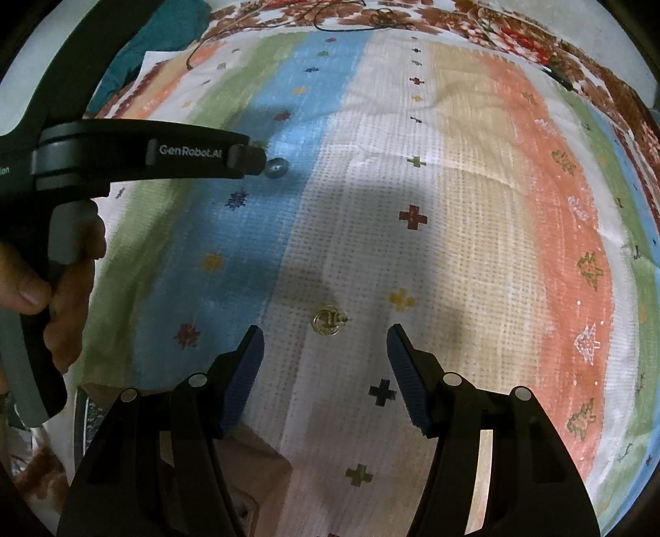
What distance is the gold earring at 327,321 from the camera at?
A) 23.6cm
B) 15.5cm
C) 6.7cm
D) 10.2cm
B)
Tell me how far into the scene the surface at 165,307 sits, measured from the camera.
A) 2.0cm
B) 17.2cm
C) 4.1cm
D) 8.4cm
B)
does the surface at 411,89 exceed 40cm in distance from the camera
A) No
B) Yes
A)
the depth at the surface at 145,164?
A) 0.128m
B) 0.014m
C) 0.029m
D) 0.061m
D)
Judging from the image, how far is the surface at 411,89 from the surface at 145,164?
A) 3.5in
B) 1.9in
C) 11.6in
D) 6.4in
C)
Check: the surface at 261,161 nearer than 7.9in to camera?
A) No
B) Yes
B)
